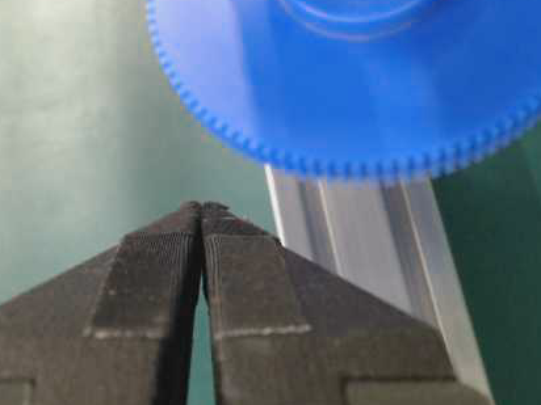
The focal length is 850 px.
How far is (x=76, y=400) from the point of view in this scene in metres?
0.078

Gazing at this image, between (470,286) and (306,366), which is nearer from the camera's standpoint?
(306,366)

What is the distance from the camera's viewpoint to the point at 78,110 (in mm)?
378

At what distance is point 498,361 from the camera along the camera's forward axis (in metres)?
0.313

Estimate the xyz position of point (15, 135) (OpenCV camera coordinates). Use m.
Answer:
(-0.114, -0.030, 0.376)

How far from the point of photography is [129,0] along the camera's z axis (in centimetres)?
40.2

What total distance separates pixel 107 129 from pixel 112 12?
6.4 cm

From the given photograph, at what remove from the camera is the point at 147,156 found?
1.195 ft

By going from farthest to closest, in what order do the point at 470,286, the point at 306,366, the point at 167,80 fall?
the point at 167,80
the point at 470,286
the point at 306,366

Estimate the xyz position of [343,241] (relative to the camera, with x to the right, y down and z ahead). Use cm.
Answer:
(2.7, 1.5, 32.4)

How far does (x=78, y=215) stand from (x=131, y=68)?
0.075 metres

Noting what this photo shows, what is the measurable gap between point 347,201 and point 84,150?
0.391ft

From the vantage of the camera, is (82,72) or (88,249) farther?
(82,72)

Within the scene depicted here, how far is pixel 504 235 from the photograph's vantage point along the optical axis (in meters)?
0.333

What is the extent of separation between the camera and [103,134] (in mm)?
371

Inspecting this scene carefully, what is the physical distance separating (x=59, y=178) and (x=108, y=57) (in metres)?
0.064

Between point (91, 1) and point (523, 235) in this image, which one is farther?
point (91, 1)

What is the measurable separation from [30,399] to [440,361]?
40 mm

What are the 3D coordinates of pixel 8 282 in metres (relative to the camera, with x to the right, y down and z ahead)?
(-0.108, 0.033, 0.345)

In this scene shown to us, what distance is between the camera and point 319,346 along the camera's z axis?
0.285ft

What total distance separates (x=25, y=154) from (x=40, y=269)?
0.057m

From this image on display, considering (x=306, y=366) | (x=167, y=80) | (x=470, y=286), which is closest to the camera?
(x=306, y=366)

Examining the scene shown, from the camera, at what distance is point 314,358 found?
8.6cm
